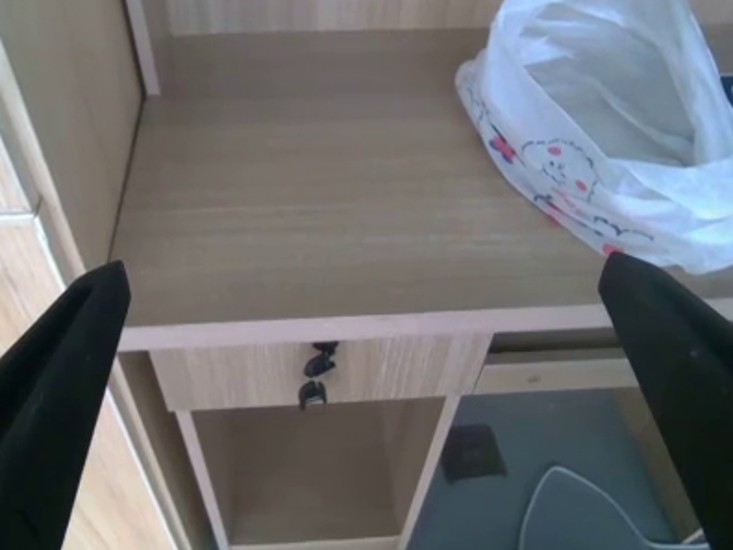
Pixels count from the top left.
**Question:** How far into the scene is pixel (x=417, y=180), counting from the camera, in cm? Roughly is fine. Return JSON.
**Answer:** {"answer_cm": 59}

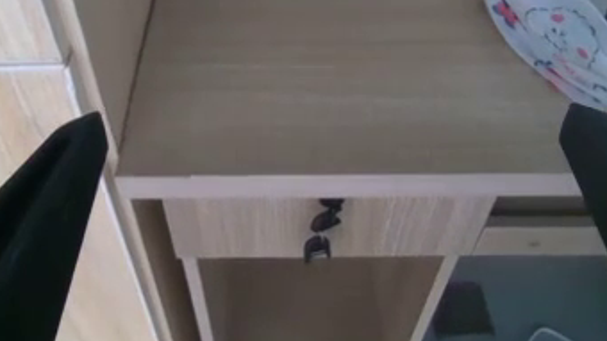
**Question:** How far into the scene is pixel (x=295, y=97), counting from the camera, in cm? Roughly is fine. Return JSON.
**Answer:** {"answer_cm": 52}

